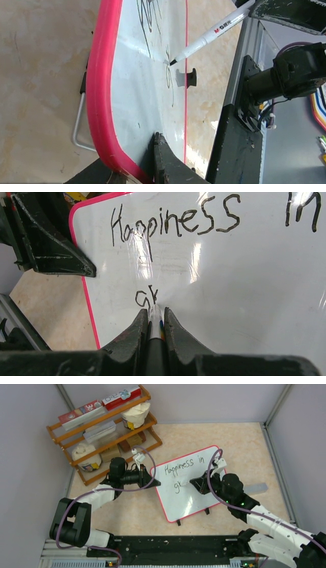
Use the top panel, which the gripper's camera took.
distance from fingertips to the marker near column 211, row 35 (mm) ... 124
